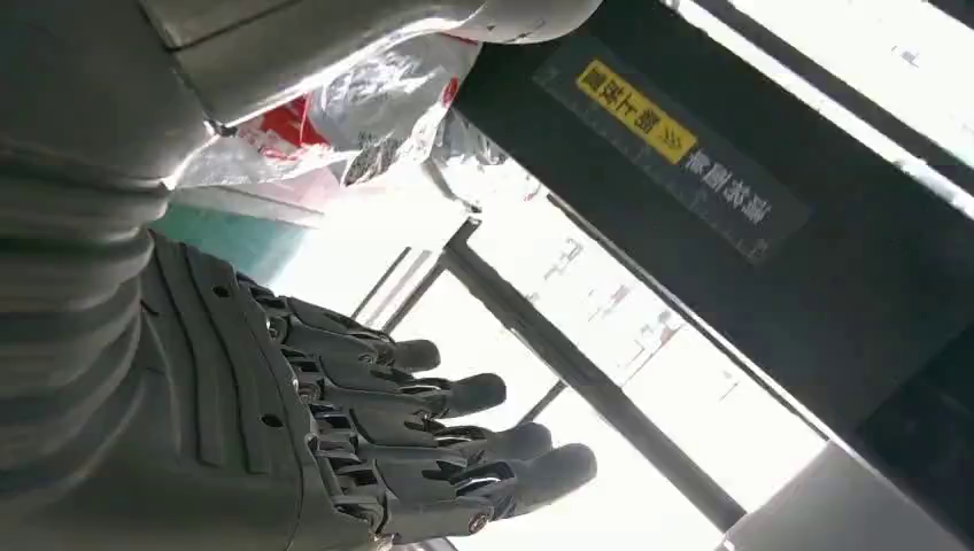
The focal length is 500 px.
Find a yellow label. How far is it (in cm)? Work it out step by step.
Position in the image: (600, 83)
Endpoints: (585, 70), (687, 152)
Apparent size = sqrt((687 - 585)^2 + (152 - 70)^2) = 131 px
Physical size ≈ 9.3 cm
Distance = focal length * physical size / apparent size = 500 * 9.3 / 131 = 35.5 cm
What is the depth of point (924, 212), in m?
0.298
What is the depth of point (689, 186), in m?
0.332
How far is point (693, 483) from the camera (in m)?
2.749
